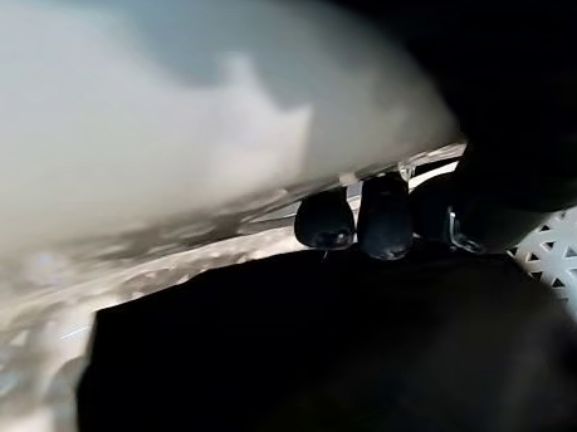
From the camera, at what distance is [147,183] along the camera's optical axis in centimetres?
6.2

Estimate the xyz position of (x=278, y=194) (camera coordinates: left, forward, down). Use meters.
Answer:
(0.002, 0.081, -0.005)

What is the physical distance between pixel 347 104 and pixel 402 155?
21mm

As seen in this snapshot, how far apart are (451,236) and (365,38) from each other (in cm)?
5.9

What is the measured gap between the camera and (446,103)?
78mm

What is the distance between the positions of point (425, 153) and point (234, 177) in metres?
0.046

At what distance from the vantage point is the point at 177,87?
0.191ft

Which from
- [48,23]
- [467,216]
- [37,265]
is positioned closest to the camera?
[48,23]

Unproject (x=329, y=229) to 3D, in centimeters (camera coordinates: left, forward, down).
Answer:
(-1.1, 10.5, 0.4)

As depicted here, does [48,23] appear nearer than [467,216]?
Yes

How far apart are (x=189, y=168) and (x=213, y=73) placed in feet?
0.050

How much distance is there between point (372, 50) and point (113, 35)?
1.61 inches

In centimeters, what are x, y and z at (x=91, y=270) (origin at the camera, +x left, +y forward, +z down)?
(5.0, 10.2, 1.4)

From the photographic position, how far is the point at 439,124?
81 mm

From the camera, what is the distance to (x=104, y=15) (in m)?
0.052

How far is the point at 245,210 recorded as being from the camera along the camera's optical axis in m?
0.088

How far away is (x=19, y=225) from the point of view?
0.058 meters

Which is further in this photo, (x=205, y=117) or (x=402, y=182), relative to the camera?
(x=402, y=182)

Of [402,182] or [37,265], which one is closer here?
[37,265]

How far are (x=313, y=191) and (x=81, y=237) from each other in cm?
4.7

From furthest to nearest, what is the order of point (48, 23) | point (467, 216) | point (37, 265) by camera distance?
point (467, 216)
point (37, 265)
point (48, 23)

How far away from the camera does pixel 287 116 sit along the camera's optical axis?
67 millimetres

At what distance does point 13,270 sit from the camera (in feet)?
0.231
